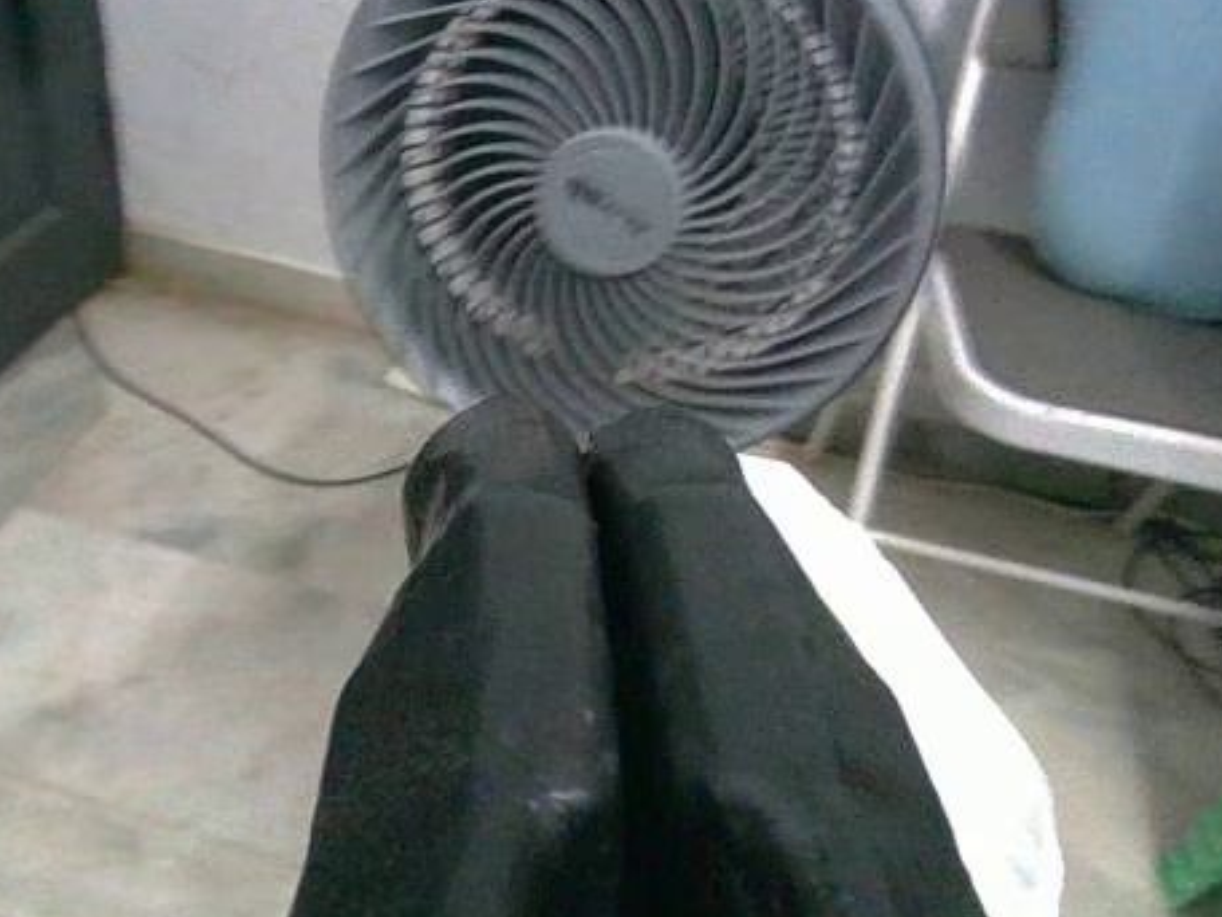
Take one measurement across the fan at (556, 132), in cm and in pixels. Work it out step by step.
True span ≈ 24.5 cm
Edge pixels: (324, 117), (942, 159)
Apparent span = √((942 - 324)² + (159 - 117)²) = 619 px
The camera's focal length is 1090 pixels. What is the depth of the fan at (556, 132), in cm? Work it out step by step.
Distance from the camera = focal length · true span / apparent span = 1090 · 24.5 / 619 = 43.1 cm
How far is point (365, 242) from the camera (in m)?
0.481
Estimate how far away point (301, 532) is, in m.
1.171
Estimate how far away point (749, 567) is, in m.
0.068
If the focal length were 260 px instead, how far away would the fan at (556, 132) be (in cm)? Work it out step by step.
Distance from the camera = focal length · true span / apparent span = 260 · 24.5 / 619 = 10.3 cm
